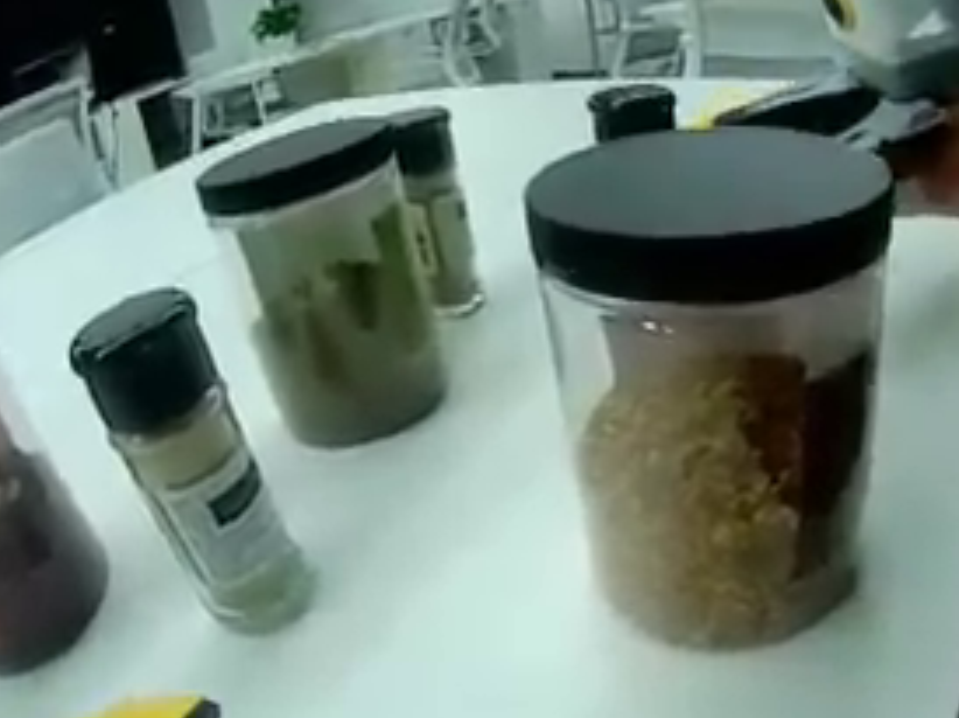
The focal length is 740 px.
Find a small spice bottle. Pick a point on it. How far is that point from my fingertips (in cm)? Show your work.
Where the fingertips would meet: at (551, 669), depth: about 12.4 cm
Small spice bottle: at (421, 131), depth: about 34.4 cm
Ahead = object depth - fingertip depth = 34.4 - 12.4 = 22.0 cm
Right of the fingertips: about -6.9 cm
Down from the fingertips: about -17.5 cm
Total distance = sqrt(ahead^2 + right^2 + down^2) = sqrt(22.0^2 + (-6.9)^2 + (-17.5)^2) = 28.9 cm
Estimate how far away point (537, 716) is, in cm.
18.3
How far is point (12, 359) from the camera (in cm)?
47.1
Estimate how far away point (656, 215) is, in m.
0.14
